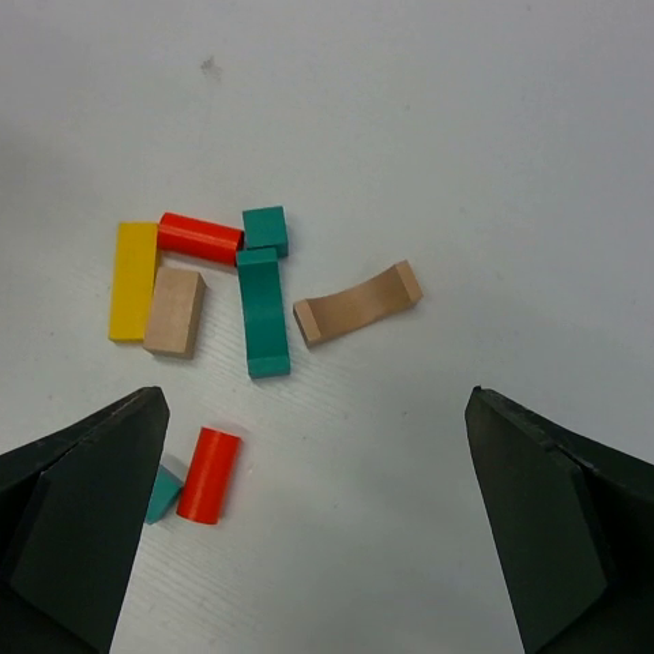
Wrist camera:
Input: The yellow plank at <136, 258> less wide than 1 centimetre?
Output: No
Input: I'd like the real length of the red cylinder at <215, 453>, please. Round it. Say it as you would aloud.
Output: Five centimetres
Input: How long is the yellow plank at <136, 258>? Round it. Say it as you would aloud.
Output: Seven centimetres
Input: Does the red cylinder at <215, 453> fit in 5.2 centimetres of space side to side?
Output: Yes
